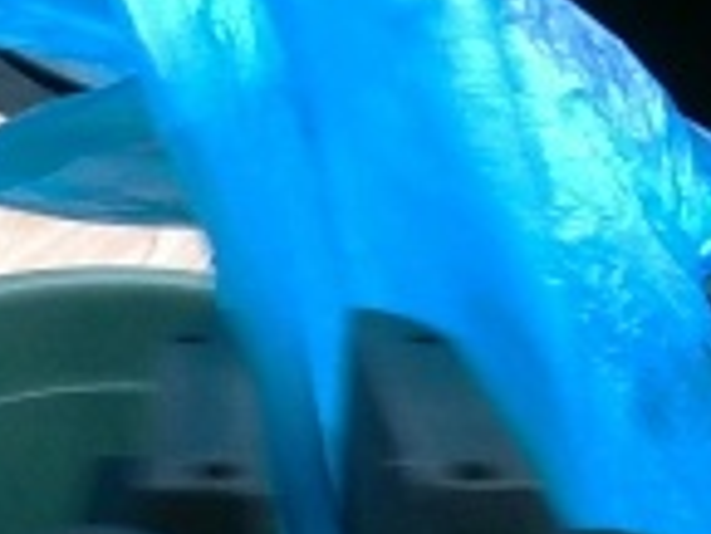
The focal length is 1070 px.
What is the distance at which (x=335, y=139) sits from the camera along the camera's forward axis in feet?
0.41

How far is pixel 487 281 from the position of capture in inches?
4.89

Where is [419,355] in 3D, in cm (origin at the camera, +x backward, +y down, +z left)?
(-10.1, 0.8, -0.6)

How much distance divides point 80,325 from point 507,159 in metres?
0.14

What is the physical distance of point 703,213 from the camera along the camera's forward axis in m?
0.18

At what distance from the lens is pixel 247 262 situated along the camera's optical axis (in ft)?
0.36

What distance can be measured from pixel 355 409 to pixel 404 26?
54 mm

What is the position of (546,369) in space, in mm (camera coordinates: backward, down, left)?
(-122, 12, -21)

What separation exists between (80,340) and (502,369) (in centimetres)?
14.8

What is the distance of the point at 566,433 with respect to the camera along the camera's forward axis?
0.393 feet

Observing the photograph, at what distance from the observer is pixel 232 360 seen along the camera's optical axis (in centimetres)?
10.2

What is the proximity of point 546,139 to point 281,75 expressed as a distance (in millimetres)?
35

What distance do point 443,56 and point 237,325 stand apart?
0.04 metres

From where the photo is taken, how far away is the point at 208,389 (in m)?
0.10

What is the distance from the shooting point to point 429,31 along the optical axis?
0.13 meters

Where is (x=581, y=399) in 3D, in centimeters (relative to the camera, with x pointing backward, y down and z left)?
(-12.4, 1.5, -2.5)

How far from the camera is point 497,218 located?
12.5 centimetres

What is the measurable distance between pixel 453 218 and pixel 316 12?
0.03 m
